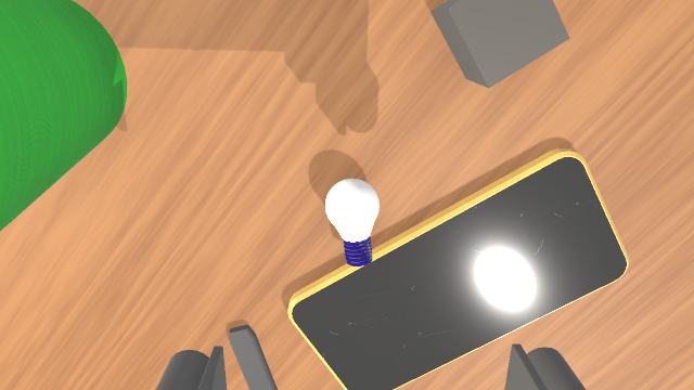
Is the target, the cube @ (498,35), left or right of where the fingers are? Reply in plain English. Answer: Horizontally, the cube @ (498,35) is offset from the gripper to the right.
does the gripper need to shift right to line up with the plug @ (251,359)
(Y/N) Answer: N
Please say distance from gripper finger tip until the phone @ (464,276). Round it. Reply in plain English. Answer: The straight-line distance between the gripper tips and the phone @ (464,276) is 9 centimeters.
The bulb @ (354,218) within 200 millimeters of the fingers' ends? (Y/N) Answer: Y
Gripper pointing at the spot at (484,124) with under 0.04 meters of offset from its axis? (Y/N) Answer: N
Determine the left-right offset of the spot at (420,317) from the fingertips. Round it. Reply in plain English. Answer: The TCP must translate sideways to align with the spot at (420,317), by 3 centimeters right.
